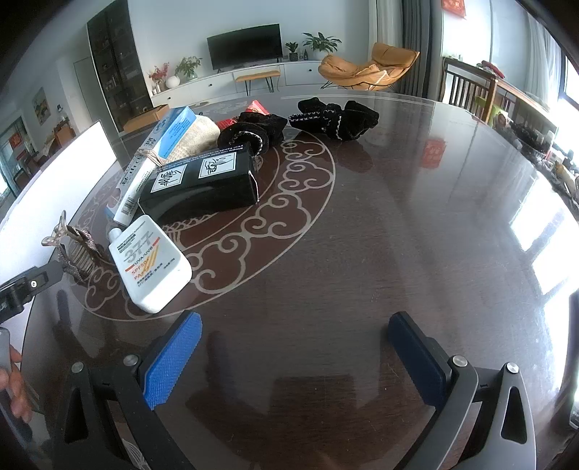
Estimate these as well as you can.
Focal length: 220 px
Length of the straight line joining the surface at [281, 201] and the surface at [313, 107]? Tell me briefly.
153 mm or so.

What's the range from the camera to the surface at [218, 169]? Tell me briefly.
About 163 mm from the camera.

Need depth of the surface at [313, 107] from the camera. Tell me briefly.
Somewhere near 239 mm.

Find the distance between the surface at [281, 201] and the camera. Answer in a sentence.
I'd say 181 mm.

Between the surface at [401, 98] and the surface at [475, 203], which is at greater depth? Tell me briefly.
The surface at [401, 98], I'd say.

Is it the case that the surface at [476, 197] lies farther from the camera than the surface at [222, 344]? Yes or no?
yes

